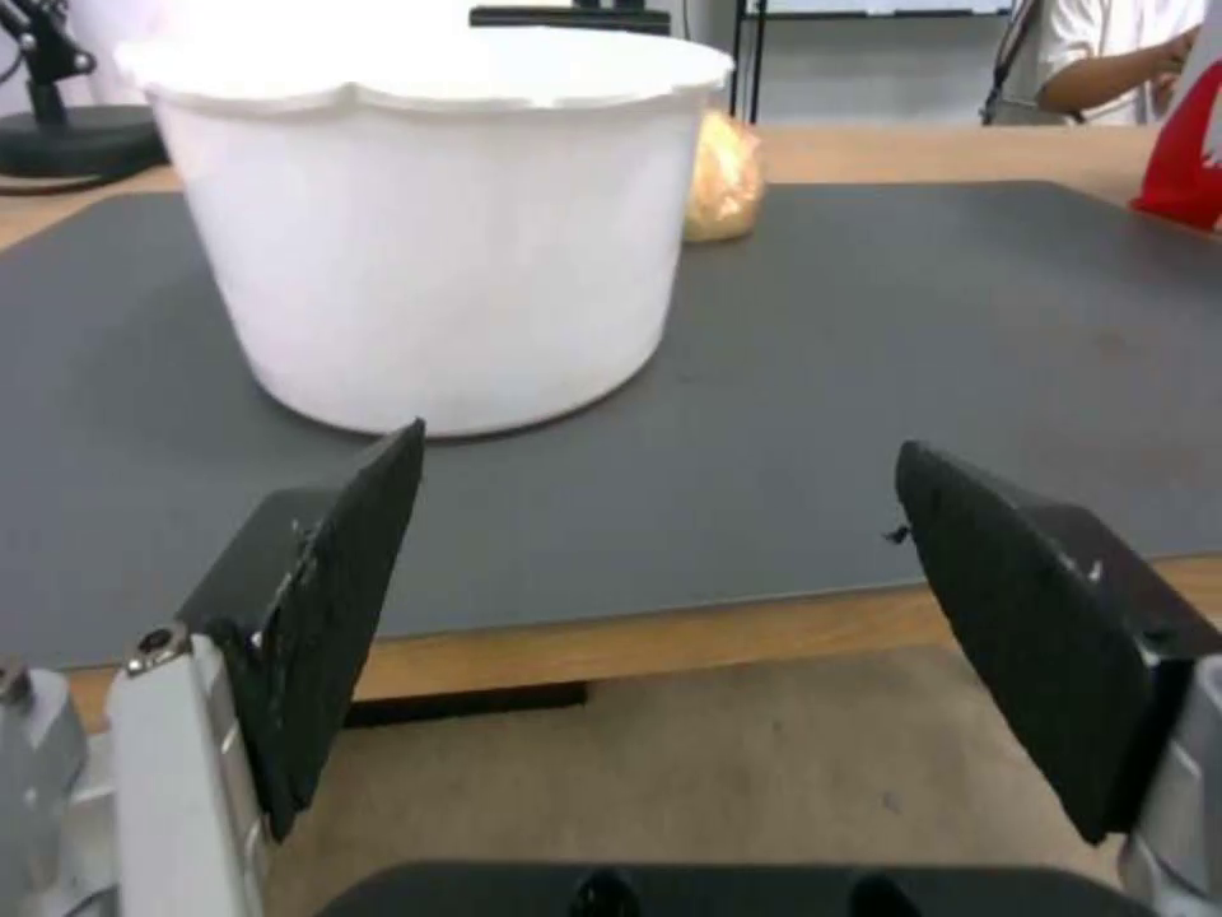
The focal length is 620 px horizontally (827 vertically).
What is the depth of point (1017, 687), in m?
0.092
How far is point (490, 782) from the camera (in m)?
1.011
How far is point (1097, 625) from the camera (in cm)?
7.7
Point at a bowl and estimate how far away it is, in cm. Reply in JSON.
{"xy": [433, 229], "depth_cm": 18.9}
